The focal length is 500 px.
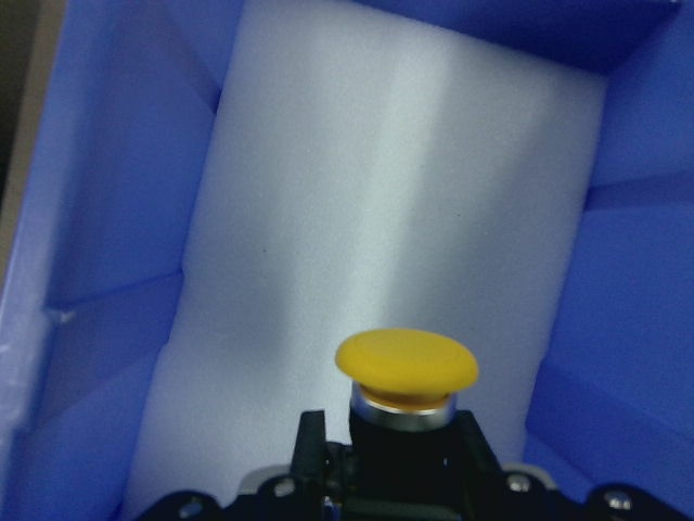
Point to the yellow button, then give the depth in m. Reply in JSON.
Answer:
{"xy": [405, 375], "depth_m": 0.140}

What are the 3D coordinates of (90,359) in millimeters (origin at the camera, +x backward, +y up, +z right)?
(-150, -30, -77)

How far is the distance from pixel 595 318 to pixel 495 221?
0.198 feet

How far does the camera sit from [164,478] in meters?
0.228

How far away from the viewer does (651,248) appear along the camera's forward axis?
0.188 metres

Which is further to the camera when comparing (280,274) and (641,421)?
(280,274)

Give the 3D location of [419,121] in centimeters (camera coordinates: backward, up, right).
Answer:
(-23.1, 6.4, 3.2)

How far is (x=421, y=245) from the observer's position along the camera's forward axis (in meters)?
0.233

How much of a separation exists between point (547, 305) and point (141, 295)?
0.582ft

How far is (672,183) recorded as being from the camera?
0.184 m

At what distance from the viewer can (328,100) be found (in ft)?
0.749

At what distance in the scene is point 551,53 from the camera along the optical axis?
0.232 meters

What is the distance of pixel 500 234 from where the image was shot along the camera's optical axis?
23.6 centimetres

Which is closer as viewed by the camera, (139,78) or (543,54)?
(139,78)

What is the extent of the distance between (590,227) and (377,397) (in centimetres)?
14.3

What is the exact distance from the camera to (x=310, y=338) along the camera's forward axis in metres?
0.232

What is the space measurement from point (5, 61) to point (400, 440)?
0.259 m

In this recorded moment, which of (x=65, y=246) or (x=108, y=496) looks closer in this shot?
(x=65, y=246)
